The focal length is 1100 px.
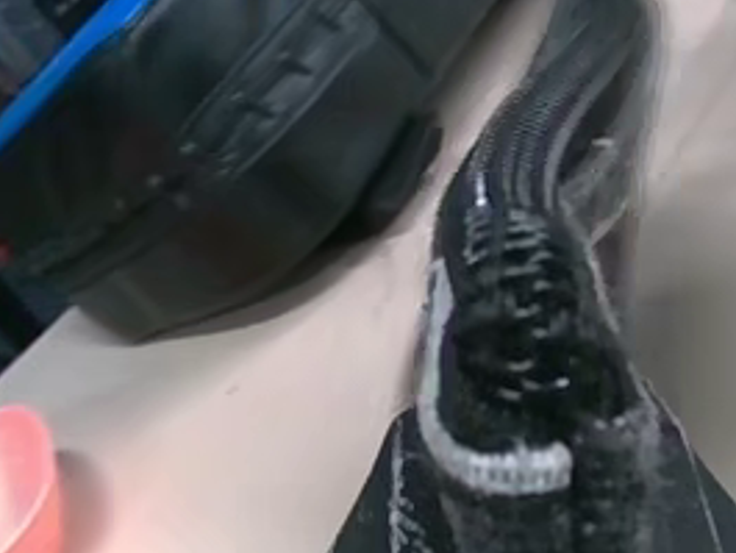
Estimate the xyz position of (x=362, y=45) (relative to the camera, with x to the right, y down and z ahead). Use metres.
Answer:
(-0.002, -0.081, 0.393)

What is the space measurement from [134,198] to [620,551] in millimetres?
350

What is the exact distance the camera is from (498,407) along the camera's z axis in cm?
6.3

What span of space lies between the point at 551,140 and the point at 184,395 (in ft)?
1.123

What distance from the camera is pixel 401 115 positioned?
0.399 m

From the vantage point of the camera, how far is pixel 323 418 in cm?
32.5

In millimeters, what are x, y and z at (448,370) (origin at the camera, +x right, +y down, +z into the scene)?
(5, 6, 66)

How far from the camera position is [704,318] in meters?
0.237

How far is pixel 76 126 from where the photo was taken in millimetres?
380

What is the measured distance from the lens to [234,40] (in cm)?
36.7

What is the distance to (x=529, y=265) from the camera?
6.9cm

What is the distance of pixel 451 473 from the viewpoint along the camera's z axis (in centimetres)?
6.3

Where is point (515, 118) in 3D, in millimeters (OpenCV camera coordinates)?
(12, -13, 88)

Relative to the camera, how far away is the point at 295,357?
1.236 ft
